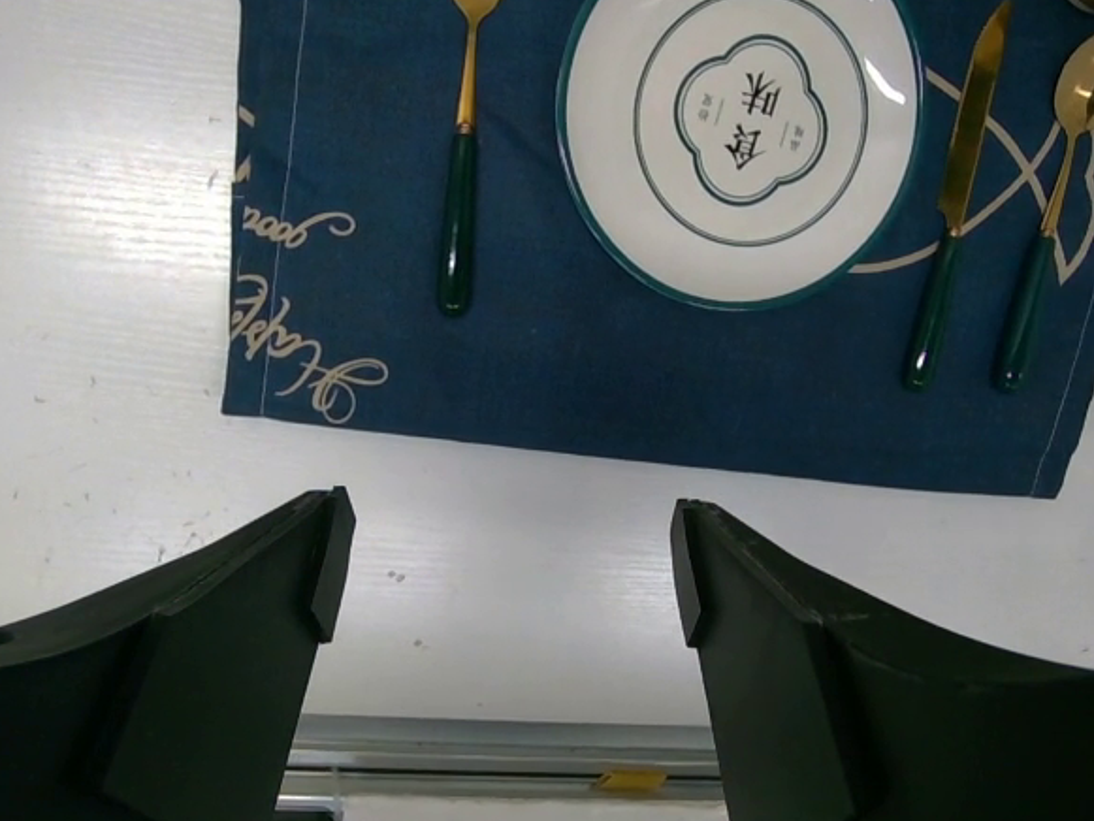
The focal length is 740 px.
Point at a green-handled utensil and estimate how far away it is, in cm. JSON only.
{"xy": [991, 46], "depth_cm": 36.6}
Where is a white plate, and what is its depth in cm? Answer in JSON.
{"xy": [739, 108], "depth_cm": 35.4}
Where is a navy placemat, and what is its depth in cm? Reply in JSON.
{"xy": [567, 358], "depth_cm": 37.1}
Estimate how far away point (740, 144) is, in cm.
35.8
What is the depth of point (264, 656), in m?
0.114
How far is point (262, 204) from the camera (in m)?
0.336
